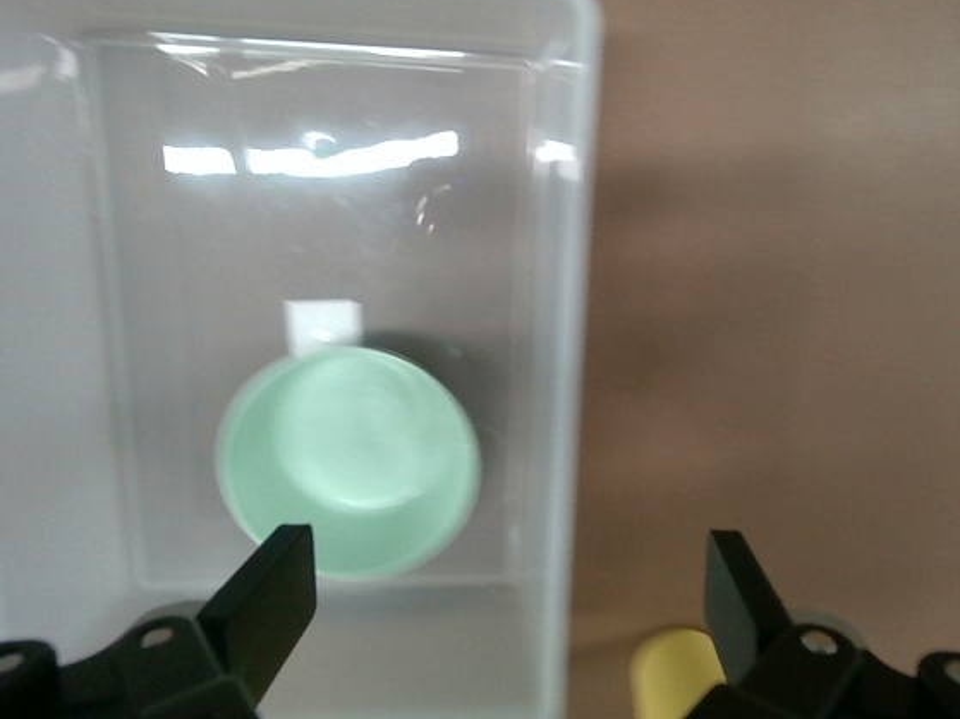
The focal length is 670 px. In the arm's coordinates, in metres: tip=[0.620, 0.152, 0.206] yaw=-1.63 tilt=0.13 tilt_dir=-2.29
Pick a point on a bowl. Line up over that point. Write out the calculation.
Bowl: at (347, 459)
Where the gripper would land: (497, 365)
Offset right in the image ≈ -0.084 m
Offset up in the image ≈ -0.048 m
Image right, in the arm's axes = (cos(yaw), sin(yaw)) = (cos(-1.63), sin(-1.63)) = (-0.059, -0.998)
Image up, in the arm's axes = (-sin(yaw), cos(yaw)) = (0.998, -0.059)
Move = offset right × image right + offset up × image up = -0.084 × (-0.059, -0.998) + (-0.048) × (0.998, -0.059) = (-0.043, 0.087) m
Goal = tip + move = (0.620, 0.152) + (-0.043, 0.087) = (0.577, 0.239) m
Length of the move = √((-0.043)² + 0.087²) = 0.097 m
Already lined up (within 0.02 m)? 0.097 ≥ 0.02, so no
